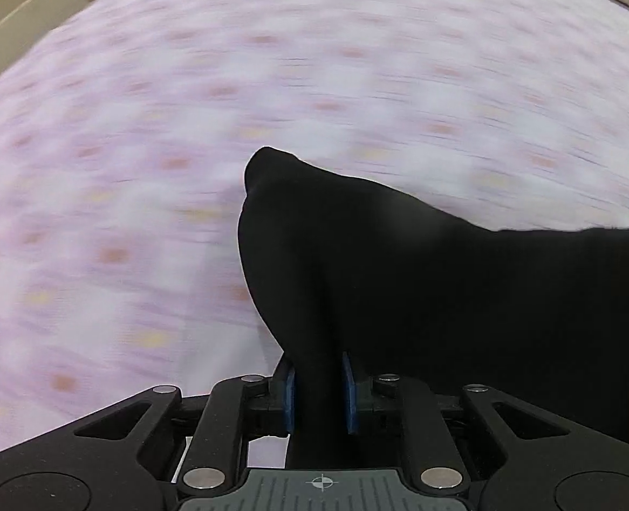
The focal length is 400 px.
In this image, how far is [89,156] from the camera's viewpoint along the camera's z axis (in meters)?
0.258

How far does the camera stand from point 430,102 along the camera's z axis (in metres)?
0.273

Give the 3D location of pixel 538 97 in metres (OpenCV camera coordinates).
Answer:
(0.192, -0.137, 0.285)

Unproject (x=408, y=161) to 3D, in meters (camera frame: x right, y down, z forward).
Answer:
(0.059, -0.059, 0.243)

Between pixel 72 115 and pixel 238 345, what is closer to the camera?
pixel 238 345

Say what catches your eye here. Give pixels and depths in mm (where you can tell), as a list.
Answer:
- black pants (487,296)
- blurred pink patterned bedsheet (110,178): 246 mm

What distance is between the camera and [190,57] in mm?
313

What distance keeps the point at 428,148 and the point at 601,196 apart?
5.43 inches

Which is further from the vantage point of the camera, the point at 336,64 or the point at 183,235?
the point at 336,64

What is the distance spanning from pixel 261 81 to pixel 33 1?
55.71 inches

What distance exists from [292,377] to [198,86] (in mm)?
260

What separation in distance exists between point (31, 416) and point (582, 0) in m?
0.827

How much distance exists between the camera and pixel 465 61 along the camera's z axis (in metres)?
0.305

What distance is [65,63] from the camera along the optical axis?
0.336 m

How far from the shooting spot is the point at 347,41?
0.316 metres

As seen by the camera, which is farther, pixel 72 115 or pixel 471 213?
pixel 72 115

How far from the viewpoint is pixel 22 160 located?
0.867ft

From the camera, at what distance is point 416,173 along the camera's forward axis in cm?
23.9
